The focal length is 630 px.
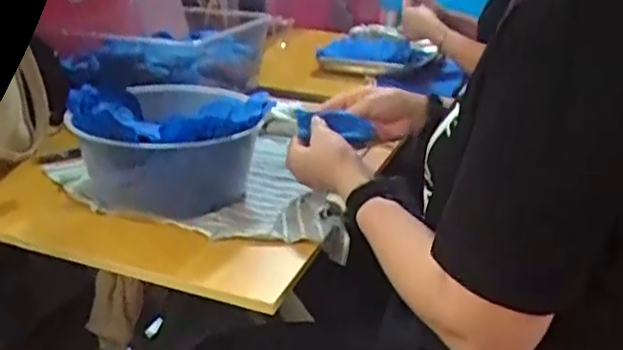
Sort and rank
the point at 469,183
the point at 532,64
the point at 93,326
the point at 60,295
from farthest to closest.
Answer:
the point at 60,295, the point at 93,326, the point at 469,183, the point at 532,64

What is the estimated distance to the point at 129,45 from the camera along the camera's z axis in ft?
3.32

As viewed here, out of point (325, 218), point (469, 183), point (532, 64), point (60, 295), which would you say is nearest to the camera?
point (532, 64)

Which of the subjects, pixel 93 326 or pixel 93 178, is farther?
pixel 93 326

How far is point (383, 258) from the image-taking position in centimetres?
60.6

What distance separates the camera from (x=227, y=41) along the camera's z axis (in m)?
1.22

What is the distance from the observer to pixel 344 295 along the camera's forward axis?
691 millimetres

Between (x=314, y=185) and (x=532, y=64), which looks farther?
(x=314, y=185)

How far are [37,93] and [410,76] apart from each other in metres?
0.93

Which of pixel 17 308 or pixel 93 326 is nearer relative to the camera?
pixel 93 326

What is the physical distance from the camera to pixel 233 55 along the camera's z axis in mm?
1245

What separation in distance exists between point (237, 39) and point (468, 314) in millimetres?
820

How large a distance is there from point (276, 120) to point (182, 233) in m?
0.30

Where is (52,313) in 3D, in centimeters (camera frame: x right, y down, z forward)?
(-49.8, 26.5, 121.9)

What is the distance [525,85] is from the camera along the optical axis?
425mm

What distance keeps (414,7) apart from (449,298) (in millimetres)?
1006

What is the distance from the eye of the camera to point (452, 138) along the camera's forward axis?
60.8 centimetres

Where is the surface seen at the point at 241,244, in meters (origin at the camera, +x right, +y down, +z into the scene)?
(-0.076, 0.074, 0.683)

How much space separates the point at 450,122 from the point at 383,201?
104mm

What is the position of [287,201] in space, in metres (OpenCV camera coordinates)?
(-0.030, 0.032, 0.778)

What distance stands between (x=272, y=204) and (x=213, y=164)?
0.09 m

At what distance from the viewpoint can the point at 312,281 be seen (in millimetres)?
695

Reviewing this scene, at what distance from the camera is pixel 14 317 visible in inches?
47.84
